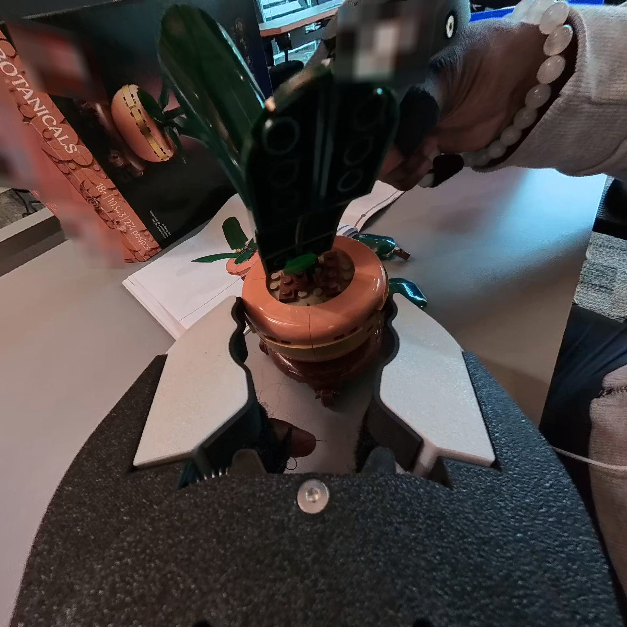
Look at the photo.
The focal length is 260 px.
Pick the farther one: pixel column 529, row 112 or pixel column 208, row 230.
pixel column 208, row 230
Which sits closer to the camera, pixel column 171, row 473 or pixel column 278, row 420, in this frame?
pixel column 171, row 473
From pixel column 208, row 230, how far is pixel column 529, row 112 (inches)? Leave out the unit.
12.2
What depth would a depth sensor at the camera report for pixel column 469, row 337 (inches)? Leave out the unit.
7.1
